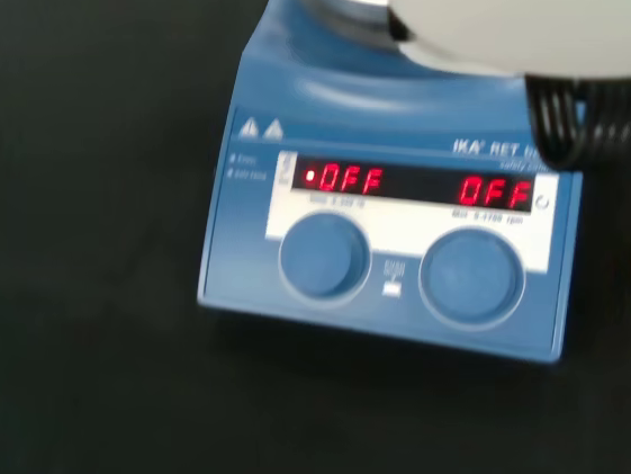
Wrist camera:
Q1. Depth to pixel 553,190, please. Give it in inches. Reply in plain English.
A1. It's roughly 10.8 inches from the lens.

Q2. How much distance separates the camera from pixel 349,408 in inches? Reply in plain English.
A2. About 11.8 inches from the camera.

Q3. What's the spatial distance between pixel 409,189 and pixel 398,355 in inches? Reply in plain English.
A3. About 2.9 inches, straight-line.

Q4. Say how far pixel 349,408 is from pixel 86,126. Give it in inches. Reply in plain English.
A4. Around 9.1 inches.

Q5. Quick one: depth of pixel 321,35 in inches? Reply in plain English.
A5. Its depth is about 12.9 inches.

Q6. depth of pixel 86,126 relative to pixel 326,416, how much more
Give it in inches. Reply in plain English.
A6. 4.2 inches, approximately.

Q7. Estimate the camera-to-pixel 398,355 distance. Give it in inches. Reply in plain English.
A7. 12.0 inches.

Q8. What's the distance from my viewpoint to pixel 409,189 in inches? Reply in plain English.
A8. I'd say 11.5 inches.

